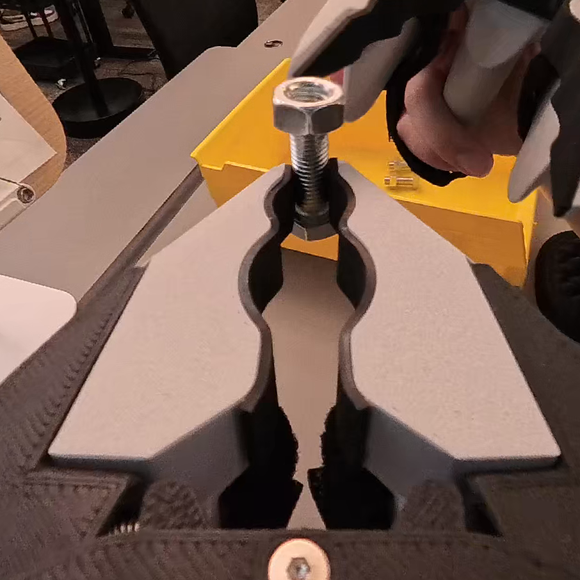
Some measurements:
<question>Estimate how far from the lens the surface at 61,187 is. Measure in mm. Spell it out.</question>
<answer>six hundred nine millimetres</answer>
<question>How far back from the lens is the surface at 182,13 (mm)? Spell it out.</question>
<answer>nine hundred sixty-seven millimetres</answer>
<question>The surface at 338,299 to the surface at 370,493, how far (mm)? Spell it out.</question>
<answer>one hundred sixty-seven millimetres</answer>
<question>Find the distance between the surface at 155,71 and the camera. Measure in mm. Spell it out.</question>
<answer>two thousand four hundred one millimetres</answer>
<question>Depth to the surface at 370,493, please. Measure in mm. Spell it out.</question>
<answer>three hundred forty-five millimetres</answer>
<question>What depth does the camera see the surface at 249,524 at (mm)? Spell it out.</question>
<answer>three hundred forty-nine millimetres</answer>
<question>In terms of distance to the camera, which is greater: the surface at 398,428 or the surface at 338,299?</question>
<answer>the surface at 338,299</answer>
